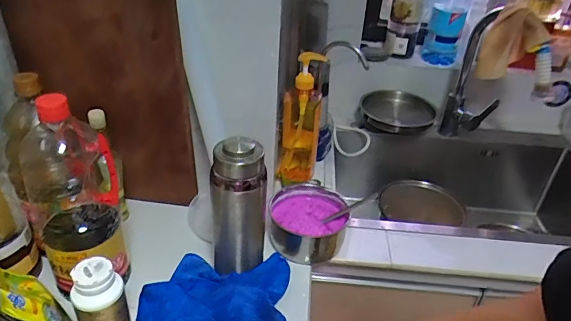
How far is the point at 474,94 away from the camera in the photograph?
3.793 ft

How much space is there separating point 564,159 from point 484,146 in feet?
0.65

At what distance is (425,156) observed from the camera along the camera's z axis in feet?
3.95

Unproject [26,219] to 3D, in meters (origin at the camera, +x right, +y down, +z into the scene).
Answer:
(-0.388, 0.088, 0.648)

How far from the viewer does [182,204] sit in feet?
2.70

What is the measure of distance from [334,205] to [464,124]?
1.650 ft

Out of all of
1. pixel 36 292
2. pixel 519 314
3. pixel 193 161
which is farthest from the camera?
pixel 193 161

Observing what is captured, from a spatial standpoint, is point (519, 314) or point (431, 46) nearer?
point (519, 314)

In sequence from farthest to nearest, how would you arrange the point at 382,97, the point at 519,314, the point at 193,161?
the point at 382,97
the point at 193,161
the point at 519,314

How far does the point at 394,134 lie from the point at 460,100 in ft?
0.65

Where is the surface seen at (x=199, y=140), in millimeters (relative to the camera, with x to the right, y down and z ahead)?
(-150, -36, 758)

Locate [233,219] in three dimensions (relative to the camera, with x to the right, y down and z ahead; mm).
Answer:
(-73, 83, 608)

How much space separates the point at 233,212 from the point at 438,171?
0.84 meters

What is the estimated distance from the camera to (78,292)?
1.756ft

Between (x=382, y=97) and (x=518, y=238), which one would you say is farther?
(x=382, y=97)

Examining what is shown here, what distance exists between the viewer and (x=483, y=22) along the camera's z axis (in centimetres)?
98.1

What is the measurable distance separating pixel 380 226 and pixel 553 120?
31.01 inches

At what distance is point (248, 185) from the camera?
587 millimetres

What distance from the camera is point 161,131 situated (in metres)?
0.73

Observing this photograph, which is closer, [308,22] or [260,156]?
[260,156]

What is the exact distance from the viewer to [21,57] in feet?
2.15

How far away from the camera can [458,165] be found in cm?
123.1

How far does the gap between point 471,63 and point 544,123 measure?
12.59 inches
